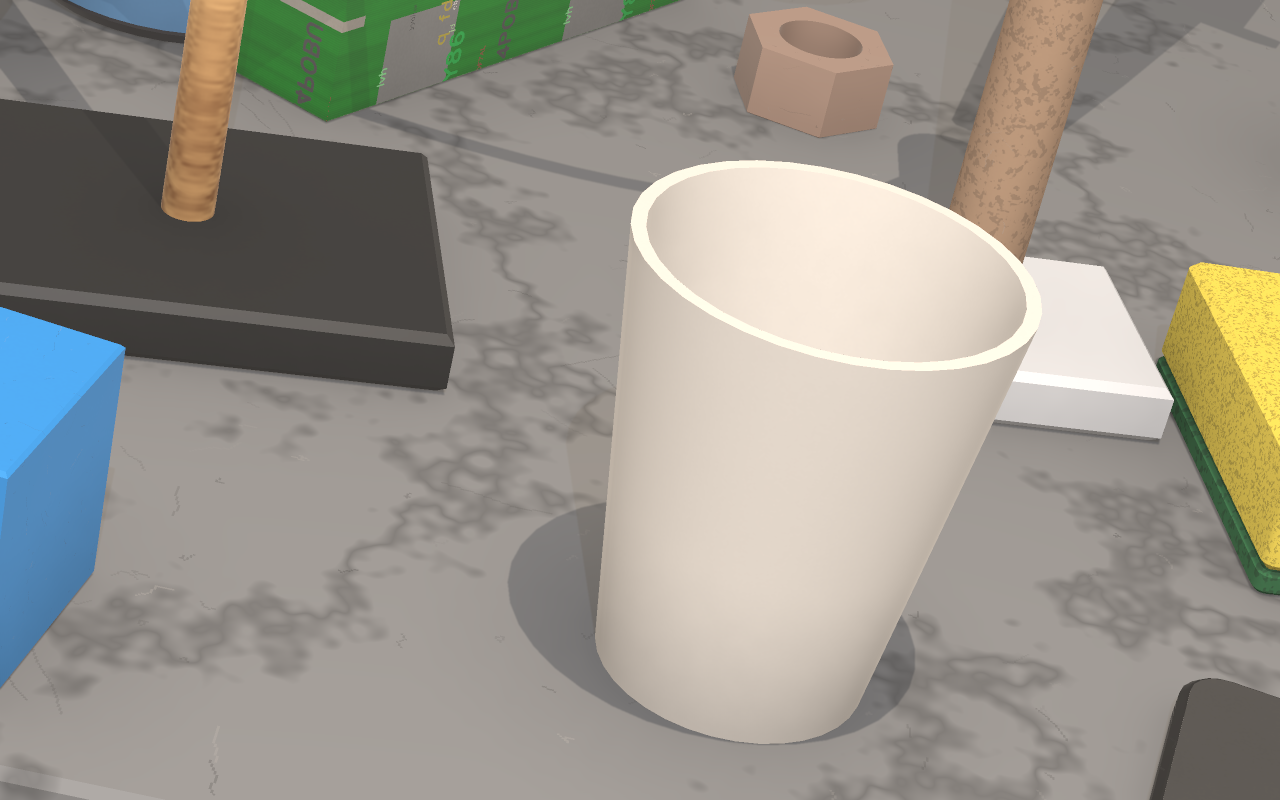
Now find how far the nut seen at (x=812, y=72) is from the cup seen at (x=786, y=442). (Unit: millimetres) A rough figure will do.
The Euclidean distance from the cup seen at (x=786, y=442) to the nut seen at (x=812, y=72) measures 309 mm.
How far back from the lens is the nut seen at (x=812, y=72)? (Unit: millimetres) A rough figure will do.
The range from the camera to the nut seen at (x=812, y=72) is 853 mm.
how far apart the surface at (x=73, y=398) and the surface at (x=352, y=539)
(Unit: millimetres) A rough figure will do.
From the surface at (x=73, y=398) to the surface at (x=352, y=539) it is 93 mm.
